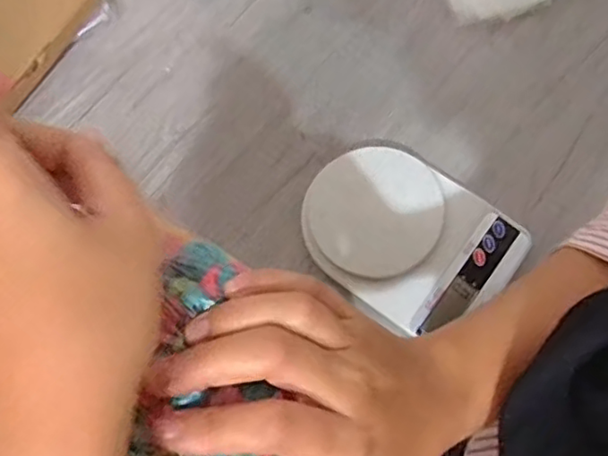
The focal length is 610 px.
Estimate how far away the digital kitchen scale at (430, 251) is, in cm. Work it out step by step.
Endpoints: (314, 178), (487, 300)
Physical size: about 17.9 cm
Size in pixels = sqrt((487 - 314)^2 + (300 - 178)^2) = 212 px
Depth = focal length * physical size / size in pixels = 610 * 17.9 / 212 = 51.5 cm
